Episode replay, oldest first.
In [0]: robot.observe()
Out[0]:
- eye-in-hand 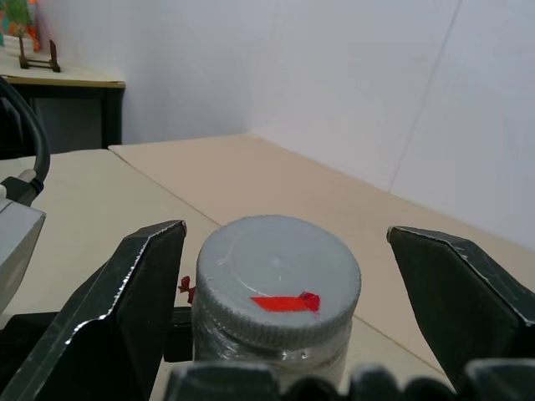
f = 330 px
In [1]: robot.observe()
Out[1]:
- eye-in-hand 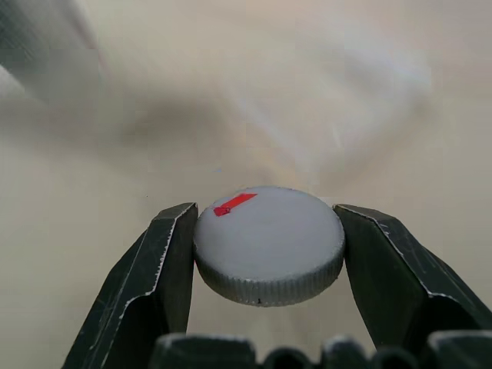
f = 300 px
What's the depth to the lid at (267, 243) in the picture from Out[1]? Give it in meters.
around 0.086 m
